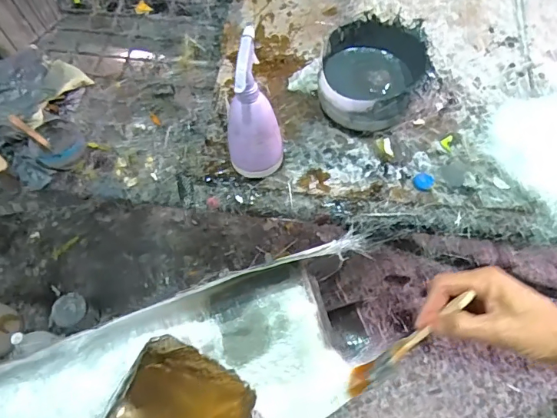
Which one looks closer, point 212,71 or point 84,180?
point 84,180

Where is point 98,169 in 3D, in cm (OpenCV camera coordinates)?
(-30.5, -6.7, 76.1)

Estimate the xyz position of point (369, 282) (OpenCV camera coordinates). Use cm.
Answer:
(28.0, 22.7, 138.4)

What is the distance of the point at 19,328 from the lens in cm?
132.6

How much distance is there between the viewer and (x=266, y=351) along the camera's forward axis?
483 mm

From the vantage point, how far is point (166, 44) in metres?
0.879

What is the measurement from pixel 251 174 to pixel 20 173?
38.3 centimetres

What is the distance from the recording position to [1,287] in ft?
4.710

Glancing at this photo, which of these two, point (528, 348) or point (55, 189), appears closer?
point (528, 348)

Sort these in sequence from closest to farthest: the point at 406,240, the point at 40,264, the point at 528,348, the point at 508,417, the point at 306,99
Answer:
1. the point at 528,348
2. the point at 406,240
3. the point at 306,99
4. the point at 508,417
5. the point at 40,264

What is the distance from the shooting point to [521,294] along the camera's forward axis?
14.48 inches

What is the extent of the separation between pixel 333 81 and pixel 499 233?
35.9cm

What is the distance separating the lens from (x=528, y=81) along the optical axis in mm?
775

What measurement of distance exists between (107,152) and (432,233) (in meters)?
0.558

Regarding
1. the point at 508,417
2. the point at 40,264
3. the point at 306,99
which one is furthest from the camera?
the point at 40,264

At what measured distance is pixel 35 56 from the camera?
84.4 centimetres

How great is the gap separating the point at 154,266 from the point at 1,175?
72.3 cm

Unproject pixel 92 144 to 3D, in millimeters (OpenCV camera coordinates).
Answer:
(-323, -113, 779)

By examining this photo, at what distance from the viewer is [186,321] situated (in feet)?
1.600

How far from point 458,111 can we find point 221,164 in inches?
16.43

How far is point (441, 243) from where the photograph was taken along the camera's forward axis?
69.0 cm

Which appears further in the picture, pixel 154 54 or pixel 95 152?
pixel 154 54

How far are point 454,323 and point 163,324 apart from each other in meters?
0.297
